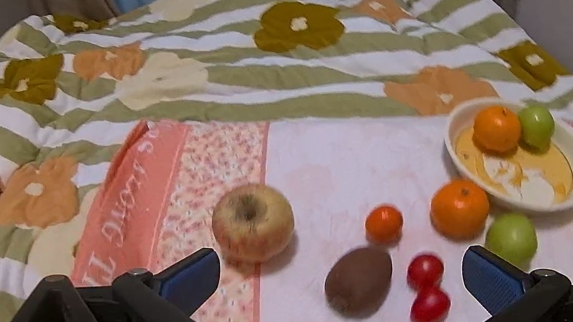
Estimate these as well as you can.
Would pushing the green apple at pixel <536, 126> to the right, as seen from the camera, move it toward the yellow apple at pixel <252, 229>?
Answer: no
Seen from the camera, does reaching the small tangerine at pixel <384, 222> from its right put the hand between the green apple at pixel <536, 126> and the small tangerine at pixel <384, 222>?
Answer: yes
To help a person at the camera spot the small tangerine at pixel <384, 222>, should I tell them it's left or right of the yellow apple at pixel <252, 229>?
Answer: right
